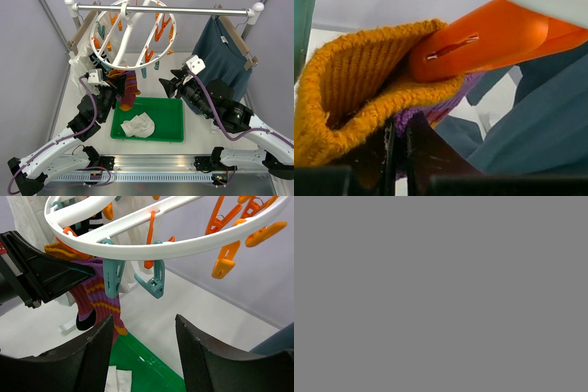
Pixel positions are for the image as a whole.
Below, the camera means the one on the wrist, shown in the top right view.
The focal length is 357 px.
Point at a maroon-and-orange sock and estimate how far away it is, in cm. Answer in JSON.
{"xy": [348, 96], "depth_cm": 10.5}
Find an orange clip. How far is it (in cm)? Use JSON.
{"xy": [489, 37], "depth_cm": 9.2}
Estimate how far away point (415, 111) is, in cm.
11.8
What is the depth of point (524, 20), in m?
0.09
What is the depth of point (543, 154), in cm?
51.2
